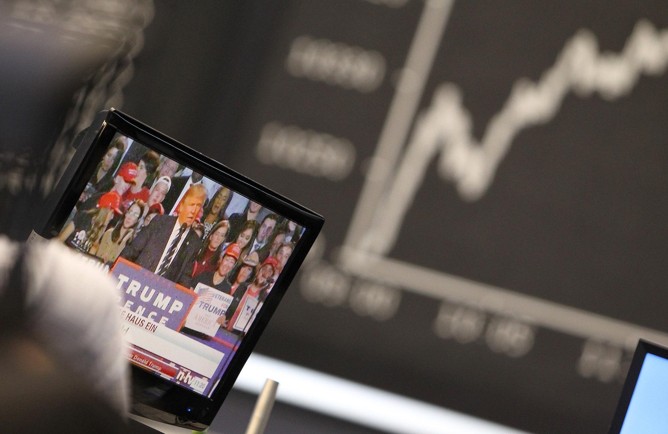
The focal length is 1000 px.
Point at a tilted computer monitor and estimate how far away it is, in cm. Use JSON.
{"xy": [174, 259], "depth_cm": 153.4}
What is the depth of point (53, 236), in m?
1.47
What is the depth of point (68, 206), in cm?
146.5
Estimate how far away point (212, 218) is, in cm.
155.1
